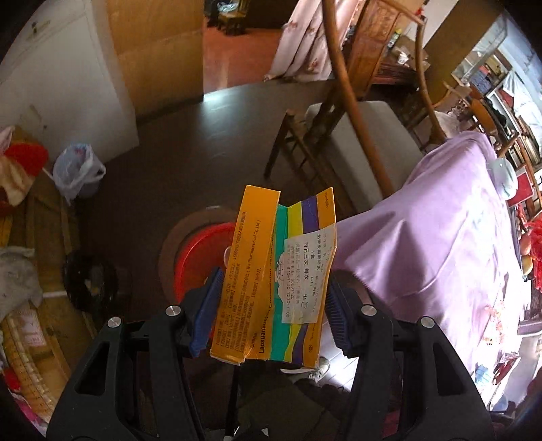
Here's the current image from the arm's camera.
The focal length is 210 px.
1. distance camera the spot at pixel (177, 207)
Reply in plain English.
The z-distance from the camera to the spot at pixel (177, 207) is 931 mm.
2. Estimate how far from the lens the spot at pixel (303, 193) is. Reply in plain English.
The distance from the camera to the spot at pixel (303, 193) comes out to 1073 mm.
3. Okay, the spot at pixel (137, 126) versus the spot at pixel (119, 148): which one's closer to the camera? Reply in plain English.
Looking at the spot at pixel (137, 126) and the spot at pixel (119, 148), the camera sits closer to the spot at pixel (119, 148).
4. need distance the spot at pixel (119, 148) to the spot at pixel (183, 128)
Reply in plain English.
Between the spot at pixel (119, 148) and the spot at pixel (183, 128), the distance is 406 mm.
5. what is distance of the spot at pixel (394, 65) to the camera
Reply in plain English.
The distance from the camera to the spot at pixel (394, 65) comes out to 1246 mm.
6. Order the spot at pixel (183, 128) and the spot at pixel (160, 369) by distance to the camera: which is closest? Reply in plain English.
Between the spot at pixel (160, 369) and the spot at pixel (183, 128), the nearer to the camera turns out to be the spot at pixel (160, 369).
